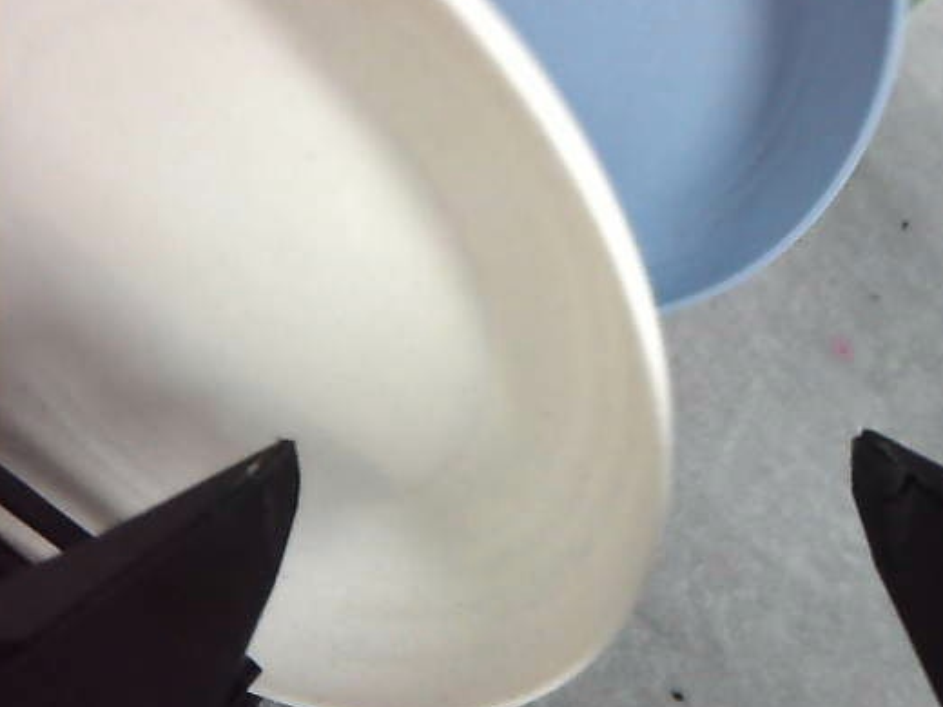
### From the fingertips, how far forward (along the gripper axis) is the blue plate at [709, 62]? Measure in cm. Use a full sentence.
The axial distance from the jaws to the blue plate at [709, 62] is 11.8 cm.

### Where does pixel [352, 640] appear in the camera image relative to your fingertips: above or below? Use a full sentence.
Pixel [352, 640] appears below the fingertips in the camera image.

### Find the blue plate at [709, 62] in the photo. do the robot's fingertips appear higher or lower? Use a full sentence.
In the photo, the robot's fingertips appear lower than the blue plate at [709, 62].

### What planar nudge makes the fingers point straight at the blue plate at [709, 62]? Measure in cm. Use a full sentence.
The alignment correction needed for the blue plate at [709, 62] in the gripper's frame is 3.6 cm to the right and 5.3 cm up.

